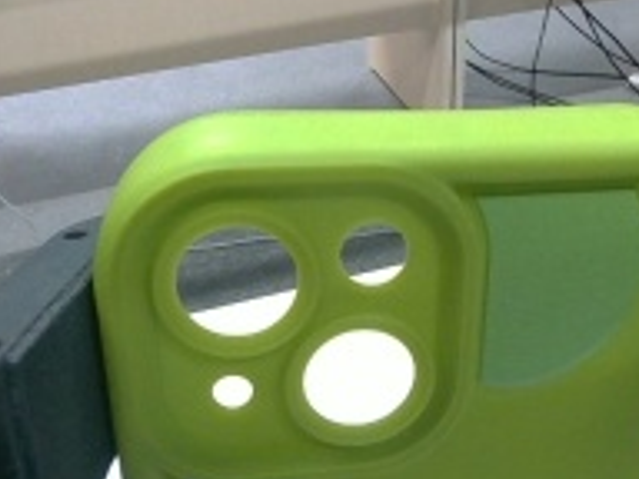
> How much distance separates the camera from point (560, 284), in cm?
~8.2 centimeters
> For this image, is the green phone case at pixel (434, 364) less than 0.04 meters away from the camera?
no
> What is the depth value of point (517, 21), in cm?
~227.9 centimeters
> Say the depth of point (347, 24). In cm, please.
~160.1 centimeters
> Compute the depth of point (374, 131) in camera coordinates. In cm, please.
~8.0 centimeters
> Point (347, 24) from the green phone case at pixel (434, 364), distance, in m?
~1.596 meters
